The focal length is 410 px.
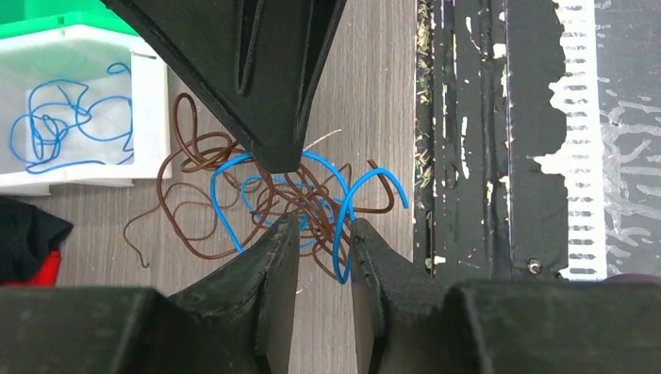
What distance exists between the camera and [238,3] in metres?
0.107

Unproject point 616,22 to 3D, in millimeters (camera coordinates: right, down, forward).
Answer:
(226, -130, 315)

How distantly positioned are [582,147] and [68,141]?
0.453m

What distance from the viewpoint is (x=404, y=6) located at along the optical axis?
0.346m

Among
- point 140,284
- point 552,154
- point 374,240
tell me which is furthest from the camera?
point 140,284

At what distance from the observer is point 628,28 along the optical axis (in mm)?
313

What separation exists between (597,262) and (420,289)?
0.292 meters

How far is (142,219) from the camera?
37.3 cm

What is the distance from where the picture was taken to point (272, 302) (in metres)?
0.076

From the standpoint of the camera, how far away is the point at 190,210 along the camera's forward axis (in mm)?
366

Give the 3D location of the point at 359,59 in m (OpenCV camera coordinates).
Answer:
(0.025, -0.110, 0.350)

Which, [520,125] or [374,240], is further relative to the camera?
[520,125]

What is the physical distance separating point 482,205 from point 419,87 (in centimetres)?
11.0

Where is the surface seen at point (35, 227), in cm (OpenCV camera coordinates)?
(-27.2, 3.7, 37.2)

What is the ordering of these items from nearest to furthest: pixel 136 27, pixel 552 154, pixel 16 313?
pixel 16 313 < pixel 136 27 < pixel 552 154

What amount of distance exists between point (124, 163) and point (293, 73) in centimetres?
30.8

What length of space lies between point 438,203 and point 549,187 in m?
0.084

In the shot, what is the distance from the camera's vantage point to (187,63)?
10.7 centimetres

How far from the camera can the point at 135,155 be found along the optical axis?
32.9 centimetres

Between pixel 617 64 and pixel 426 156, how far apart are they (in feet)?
0.533

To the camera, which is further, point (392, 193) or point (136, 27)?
point (392, 193)

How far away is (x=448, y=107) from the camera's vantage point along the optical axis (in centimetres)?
33.5

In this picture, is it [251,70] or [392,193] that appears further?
[392,193]
